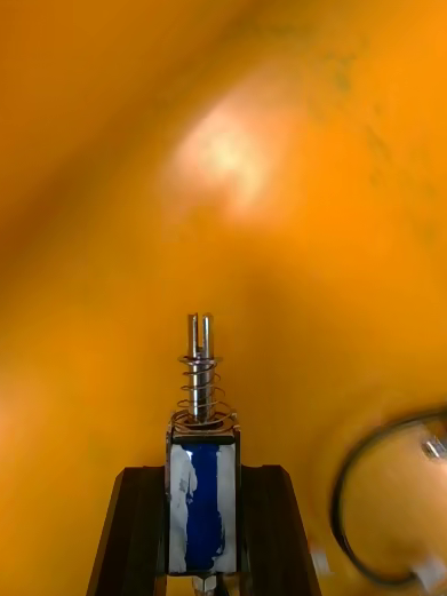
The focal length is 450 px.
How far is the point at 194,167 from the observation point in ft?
0.35

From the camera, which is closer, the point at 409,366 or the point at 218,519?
the point at 218,519

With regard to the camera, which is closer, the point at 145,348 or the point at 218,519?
the point at 218,519

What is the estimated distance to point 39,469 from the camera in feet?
0.39

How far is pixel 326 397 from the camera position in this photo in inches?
4.57

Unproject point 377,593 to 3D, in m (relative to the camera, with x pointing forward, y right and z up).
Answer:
(0.123, 0.040, -0.077)

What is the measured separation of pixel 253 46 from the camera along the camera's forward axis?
10.2 centimetres

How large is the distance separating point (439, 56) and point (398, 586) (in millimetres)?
132

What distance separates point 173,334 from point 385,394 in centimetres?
5.6

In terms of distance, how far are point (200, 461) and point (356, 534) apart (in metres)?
0.06

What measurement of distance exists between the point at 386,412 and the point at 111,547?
0.07m

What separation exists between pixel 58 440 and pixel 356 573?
0.09m

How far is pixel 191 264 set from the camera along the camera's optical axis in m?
0.11

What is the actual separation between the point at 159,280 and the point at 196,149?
0.108ft

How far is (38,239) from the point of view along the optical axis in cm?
10.8

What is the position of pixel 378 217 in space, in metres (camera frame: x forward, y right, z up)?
(0.109, 0.038, 0.020)

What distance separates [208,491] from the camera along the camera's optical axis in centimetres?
9.1

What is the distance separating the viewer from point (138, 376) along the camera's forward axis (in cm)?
11.4

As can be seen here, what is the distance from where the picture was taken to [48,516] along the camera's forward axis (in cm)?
12.0

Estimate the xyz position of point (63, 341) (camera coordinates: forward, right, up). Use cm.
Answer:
(11.2, -4.0, -1.1)
